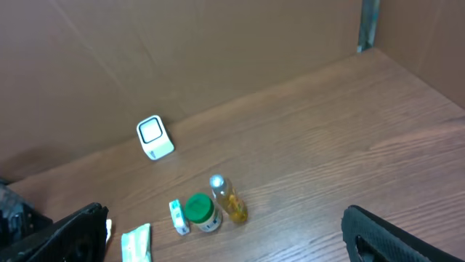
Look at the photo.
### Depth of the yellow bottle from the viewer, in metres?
0.490m

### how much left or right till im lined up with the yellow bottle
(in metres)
left 0.012m

